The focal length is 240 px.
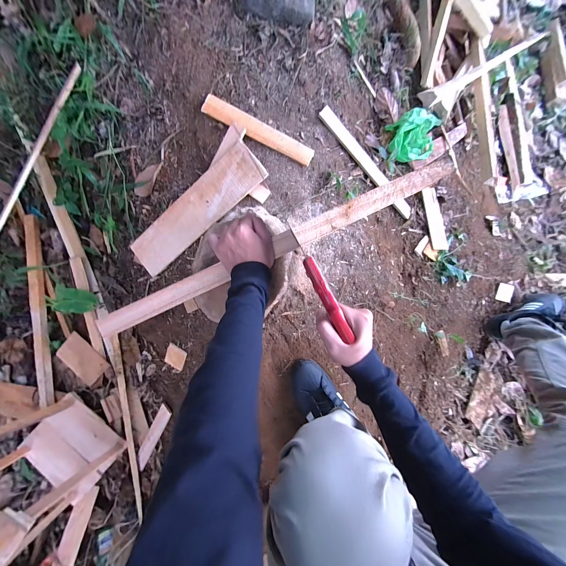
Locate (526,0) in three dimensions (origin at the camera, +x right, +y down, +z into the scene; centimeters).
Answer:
(121.6, -140.6, 122.0)

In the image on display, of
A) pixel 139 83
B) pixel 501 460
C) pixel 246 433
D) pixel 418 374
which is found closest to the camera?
pixel 246 433

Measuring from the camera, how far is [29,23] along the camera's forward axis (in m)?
0.559

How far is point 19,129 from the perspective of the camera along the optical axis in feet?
2.234

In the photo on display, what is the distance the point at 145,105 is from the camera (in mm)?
608

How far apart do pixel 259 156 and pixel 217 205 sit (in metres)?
0.163

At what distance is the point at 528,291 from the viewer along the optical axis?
853 millimetres

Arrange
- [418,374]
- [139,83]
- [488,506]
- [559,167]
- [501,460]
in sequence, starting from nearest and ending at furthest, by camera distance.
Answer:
[488,506], [501,460], [139,83], [418,374], [559,167]

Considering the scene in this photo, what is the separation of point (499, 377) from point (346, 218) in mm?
791

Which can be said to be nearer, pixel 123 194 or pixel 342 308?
pixel 342 308

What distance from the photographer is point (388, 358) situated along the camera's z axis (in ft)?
2.246

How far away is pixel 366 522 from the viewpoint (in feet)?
0.568

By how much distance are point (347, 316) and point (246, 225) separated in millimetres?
215

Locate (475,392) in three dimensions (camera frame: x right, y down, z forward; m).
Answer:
(0.582, 0.332, 0.740)

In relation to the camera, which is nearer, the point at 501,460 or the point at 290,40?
the point at 501,460

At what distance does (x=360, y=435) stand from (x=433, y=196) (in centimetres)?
81.0

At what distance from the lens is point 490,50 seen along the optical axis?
946mm

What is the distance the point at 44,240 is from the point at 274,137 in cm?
84.8

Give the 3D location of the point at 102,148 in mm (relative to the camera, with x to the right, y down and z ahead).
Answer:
(-475, -353, 643)

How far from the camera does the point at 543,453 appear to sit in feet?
1.385

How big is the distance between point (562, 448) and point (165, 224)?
0.893 meters

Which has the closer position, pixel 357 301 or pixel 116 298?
pixel 357 301

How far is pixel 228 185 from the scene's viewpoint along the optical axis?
22.94 inches
